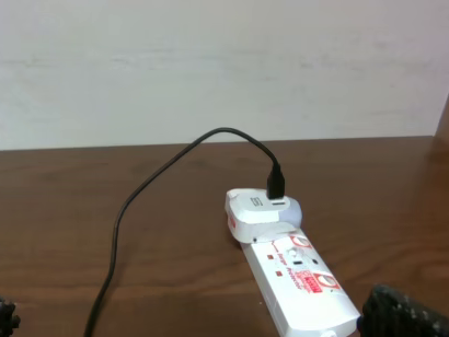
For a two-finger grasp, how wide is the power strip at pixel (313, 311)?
6 cm.

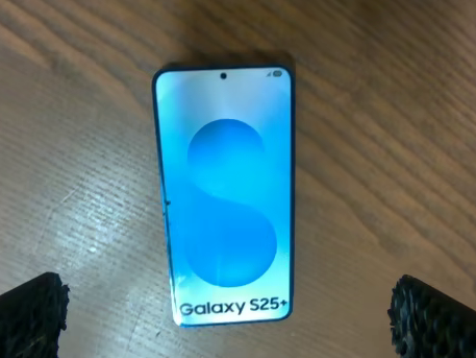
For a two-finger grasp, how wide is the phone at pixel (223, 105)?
8 cm.

